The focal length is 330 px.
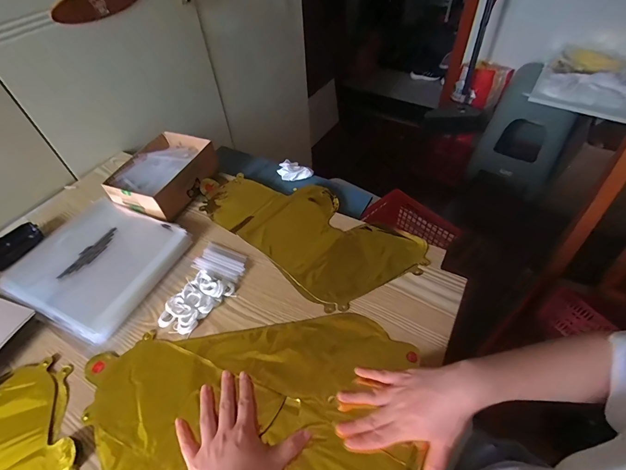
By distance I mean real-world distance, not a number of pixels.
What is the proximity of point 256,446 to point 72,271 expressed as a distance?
0.413 meters

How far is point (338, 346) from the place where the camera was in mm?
455

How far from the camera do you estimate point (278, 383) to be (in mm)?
430

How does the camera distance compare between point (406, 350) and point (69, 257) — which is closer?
point (406, 350)

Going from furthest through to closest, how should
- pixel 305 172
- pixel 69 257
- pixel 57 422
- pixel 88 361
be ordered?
pixel 305 172
pixel 69 257
pixel 88 361
pixel 57 422

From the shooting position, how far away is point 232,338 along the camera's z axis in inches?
18.68

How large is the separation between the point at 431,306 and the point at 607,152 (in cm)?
172.8

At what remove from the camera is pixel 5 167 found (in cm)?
63.6

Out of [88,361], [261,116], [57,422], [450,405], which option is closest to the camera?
[450,405]

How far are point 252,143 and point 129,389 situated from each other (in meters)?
1.590

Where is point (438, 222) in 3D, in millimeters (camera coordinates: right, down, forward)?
(390, -39, 1021)

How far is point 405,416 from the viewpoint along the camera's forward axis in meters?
0.369

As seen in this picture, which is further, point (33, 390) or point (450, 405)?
point (33, 390)

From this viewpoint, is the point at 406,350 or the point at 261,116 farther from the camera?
the point at 261,116

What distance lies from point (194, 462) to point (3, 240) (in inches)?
21.42

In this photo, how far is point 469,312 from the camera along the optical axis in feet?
2.722

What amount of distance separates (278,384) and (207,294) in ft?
0.573

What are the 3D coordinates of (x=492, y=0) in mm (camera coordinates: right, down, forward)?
(838, -1092, 1534)

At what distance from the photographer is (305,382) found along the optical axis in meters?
0.428

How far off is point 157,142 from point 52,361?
0.459m

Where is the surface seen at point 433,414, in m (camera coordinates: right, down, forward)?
(0.130, 0.192, 0.352)

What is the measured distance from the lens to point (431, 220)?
1.042 meters

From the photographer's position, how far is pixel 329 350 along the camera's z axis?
0.452 metres
